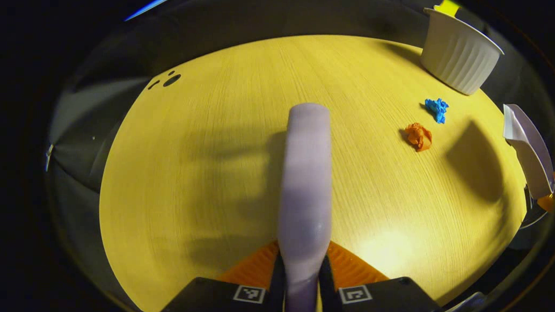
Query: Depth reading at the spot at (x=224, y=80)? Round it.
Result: 25cm
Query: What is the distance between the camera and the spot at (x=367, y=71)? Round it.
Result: 22cm
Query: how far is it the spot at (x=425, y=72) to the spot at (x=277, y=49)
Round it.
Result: 33cm
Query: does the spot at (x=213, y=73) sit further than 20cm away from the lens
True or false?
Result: true
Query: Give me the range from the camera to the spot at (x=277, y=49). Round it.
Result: 29cm
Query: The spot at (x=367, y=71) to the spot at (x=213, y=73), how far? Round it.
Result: 26cm
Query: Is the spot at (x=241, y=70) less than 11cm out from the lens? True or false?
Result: false
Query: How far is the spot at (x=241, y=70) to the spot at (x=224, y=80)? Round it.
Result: 4cm
